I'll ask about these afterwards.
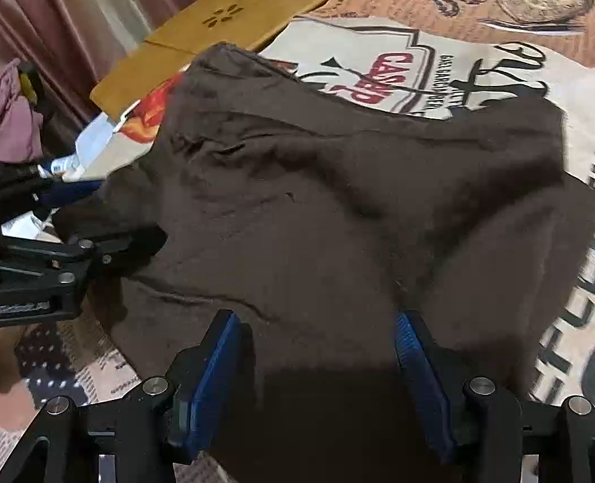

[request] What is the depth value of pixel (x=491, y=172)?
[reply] Approx. 11.2 cm
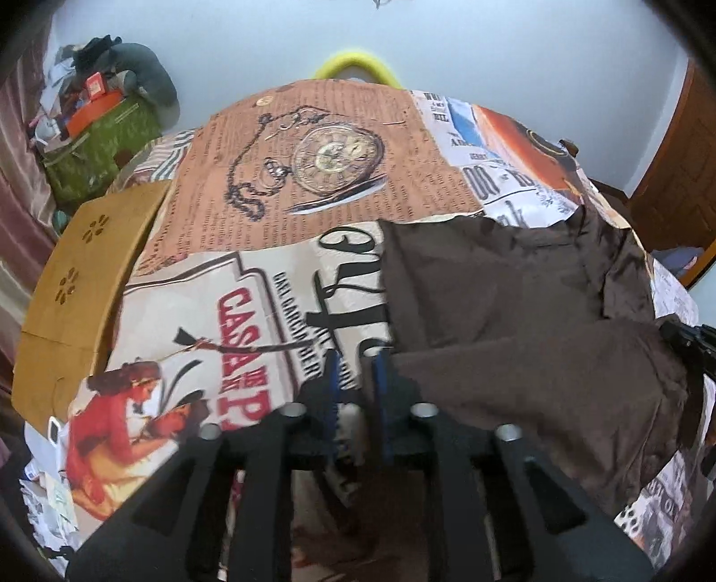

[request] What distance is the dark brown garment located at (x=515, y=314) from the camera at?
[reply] Approx. 16.2 cm
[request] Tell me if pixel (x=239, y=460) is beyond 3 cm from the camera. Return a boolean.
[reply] True
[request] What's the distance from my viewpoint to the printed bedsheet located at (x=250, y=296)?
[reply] Approx. 25.2 cm
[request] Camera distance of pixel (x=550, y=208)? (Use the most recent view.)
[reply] Approx. 23.9 cm
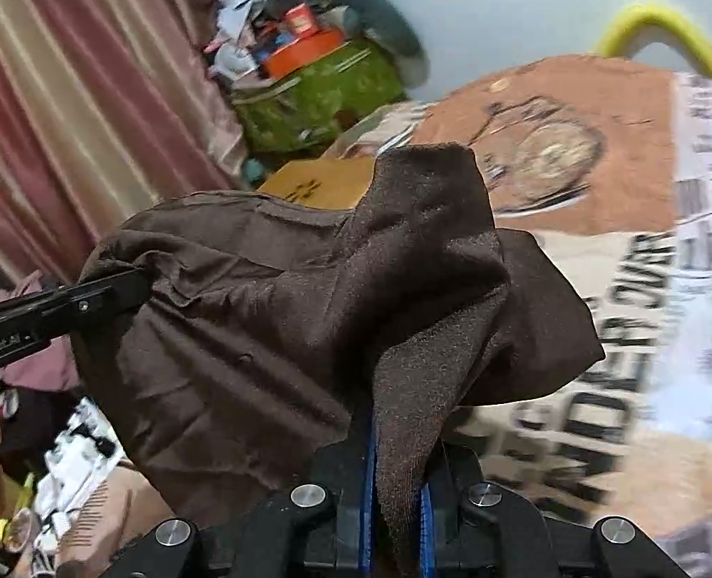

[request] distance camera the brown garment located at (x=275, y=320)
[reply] Approx. 15.9 cm
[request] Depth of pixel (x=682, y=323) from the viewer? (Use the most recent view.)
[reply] Approx. 21.3 cm
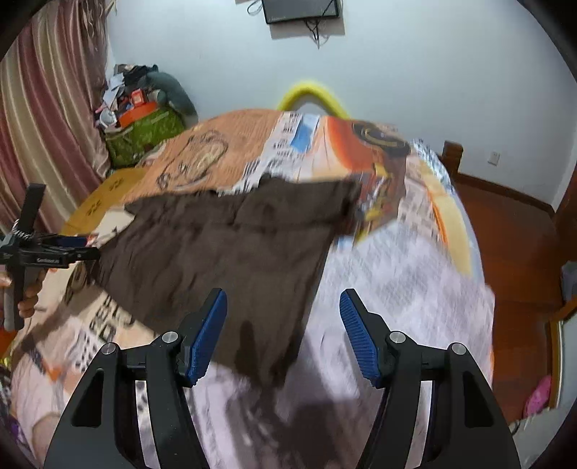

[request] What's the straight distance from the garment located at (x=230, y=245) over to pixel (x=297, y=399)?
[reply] Approx. 15.4 cm
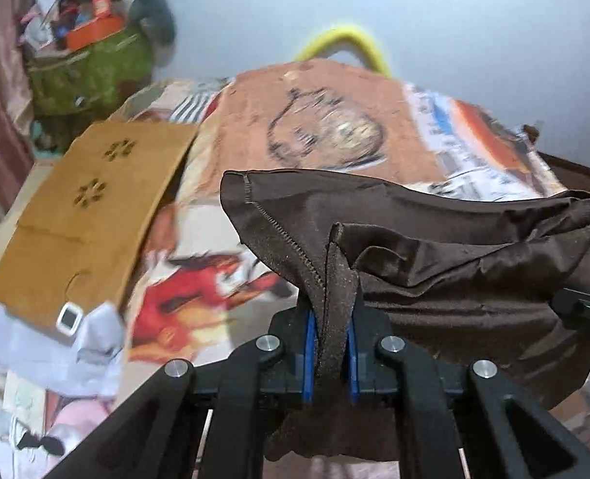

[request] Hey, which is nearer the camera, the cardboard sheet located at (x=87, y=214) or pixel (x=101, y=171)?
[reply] The cardboard sheet located at (x=87, y=214)
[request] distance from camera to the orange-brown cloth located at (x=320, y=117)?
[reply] Approx. 55.0 cm
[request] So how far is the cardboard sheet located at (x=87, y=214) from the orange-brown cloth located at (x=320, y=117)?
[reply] Approx. 48.3 cm
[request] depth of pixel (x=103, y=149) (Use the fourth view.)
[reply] Approx. 129.7 cm
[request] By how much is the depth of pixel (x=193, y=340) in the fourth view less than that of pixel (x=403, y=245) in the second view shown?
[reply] 14.2 cm
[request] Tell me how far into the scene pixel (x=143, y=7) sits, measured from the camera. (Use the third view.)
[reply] Approx. 138.7 cm
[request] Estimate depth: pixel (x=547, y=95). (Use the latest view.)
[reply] Approx. 111.2 cm
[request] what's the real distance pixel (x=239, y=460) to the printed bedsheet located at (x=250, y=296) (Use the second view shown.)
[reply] Approx. 20.7 cm
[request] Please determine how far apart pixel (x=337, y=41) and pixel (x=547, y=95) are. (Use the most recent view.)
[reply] Approx. 127.7 cm
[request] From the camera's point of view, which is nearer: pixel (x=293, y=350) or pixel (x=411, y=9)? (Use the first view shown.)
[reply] Pixel (x=293, y=350)
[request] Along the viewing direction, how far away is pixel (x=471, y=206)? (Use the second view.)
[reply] Approx. 27.8 cm
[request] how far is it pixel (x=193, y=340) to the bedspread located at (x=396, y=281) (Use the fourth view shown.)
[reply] Approx. 16.7 cm
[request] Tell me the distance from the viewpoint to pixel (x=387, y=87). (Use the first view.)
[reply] Approx. 26.3 cm
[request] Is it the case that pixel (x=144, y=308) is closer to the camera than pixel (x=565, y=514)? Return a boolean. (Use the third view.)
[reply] False
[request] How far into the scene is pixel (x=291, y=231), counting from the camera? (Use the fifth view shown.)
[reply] Approx. 11.4 cm
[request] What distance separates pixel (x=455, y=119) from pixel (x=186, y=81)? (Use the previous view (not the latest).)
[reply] Approx. 180.1 cm
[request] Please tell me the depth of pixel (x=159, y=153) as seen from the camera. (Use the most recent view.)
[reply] Approx. 55.1 cm
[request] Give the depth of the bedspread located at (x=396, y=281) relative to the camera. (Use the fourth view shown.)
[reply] Approx. 17.3 cm
